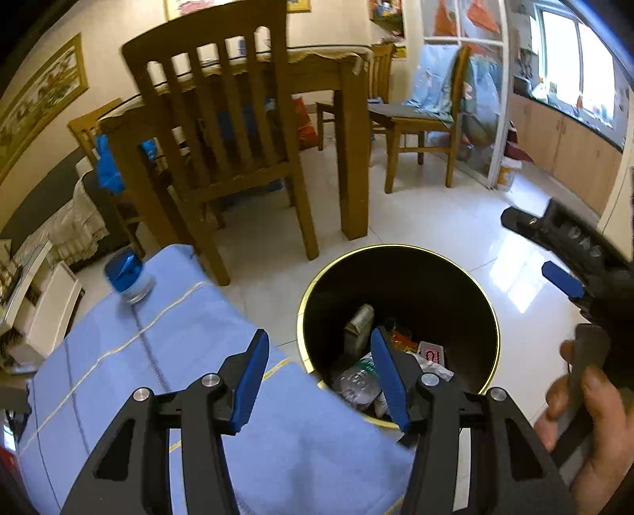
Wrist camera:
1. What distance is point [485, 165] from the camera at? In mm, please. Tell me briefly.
Looks like 1251 mm.
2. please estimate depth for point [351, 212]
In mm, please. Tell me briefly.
Depth: 906 mm.
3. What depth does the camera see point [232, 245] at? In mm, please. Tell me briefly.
Roughly 1073 mm from the viewpoint.
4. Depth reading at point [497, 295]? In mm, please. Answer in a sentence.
The camera is 740 mm from point [497, 295].
